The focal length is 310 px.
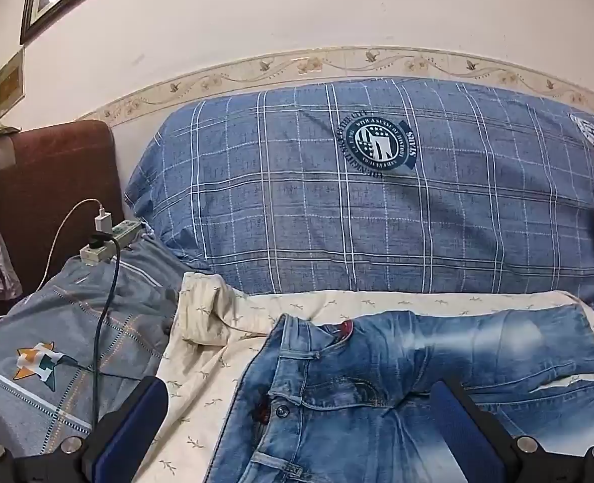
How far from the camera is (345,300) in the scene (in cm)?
55.6

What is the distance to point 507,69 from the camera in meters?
0.669

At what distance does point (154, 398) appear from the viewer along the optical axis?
0.090 meters

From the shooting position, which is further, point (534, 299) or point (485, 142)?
point (485, 142)

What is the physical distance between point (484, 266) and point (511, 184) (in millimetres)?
182

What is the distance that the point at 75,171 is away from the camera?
74.6 centimetres

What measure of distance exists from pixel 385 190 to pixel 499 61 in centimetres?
65.4

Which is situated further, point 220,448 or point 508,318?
point 508,318

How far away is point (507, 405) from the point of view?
27.2 cm

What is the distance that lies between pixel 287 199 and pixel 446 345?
1.276 feet

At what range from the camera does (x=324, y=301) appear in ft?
1.837

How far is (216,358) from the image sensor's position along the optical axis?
43.1cm

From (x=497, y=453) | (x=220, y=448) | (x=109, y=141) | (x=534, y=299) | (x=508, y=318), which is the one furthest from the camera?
(x=109, y=141)

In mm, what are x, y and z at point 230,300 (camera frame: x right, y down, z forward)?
(-120, 104, 536)

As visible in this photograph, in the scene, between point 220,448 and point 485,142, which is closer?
point 220,448

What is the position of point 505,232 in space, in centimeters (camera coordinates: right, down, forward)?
(41.0, -3.3, 51.3)

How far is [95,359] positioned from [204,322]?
183mm

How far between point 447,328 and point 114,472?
0.453 metres

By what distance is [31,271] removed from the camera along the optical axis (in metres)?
0.545

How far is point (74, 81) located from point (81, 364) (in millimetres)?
1151

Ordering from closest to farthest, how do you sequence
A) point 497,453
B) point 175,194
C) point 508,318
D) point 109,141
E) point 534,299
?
point 497,453
point 508,318
point 534,299
point 175,194
point 109,141

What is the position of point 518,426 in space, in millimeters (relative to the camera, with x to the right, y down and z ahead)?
(263, 201, 241)

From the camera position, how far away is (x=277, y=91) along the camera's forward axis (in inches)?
25.20
